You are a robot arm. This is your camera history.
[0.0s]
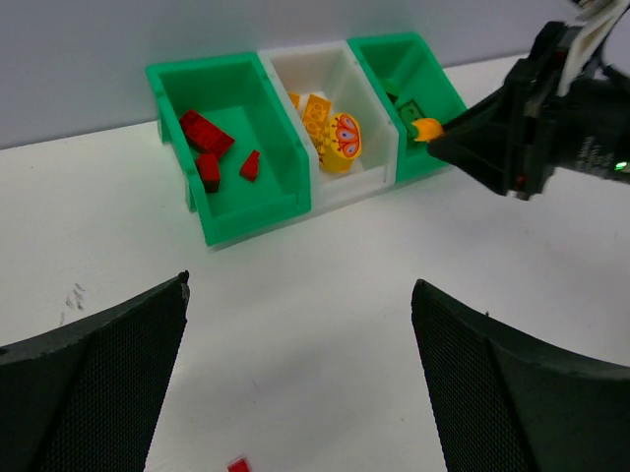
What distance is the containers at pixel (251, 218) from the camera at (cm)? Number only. 39.7
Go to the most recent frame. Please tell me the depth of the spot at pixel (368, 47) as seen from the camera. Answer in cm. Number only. 48.9
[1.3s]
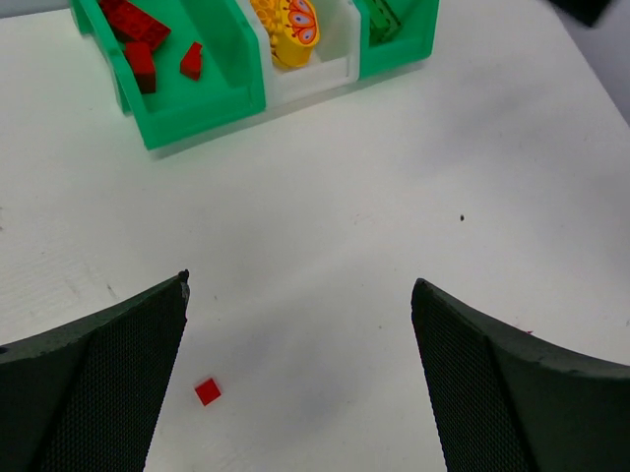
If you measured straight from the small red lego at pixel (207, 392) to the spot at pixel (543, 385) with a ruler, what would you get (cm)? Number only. 30.0
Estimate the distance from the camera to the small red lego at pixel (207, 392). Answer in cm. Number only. 31.6
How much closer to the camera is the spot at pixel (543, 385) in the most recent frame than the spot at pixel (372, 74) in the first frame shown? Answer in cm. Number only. 40.0
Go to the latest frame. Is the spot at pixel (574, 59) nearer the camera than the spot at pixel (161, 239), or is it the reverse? spot at pixel (161, 239)
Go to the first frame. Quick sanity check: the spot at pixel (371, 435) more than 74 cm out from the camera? No.
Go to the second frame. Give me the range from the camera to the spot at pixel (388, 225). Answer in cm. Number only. 42.5
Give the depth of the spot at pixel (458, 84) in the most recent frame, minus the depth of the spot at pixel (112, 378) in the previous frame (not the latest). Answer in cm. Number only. 43.1
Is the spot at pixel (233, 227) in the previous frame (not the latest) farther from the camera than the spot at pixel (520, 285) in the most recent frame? No.
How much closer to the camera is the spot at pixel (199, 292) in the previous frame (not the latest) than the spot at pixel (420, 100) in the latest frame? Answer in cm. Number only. 10.0
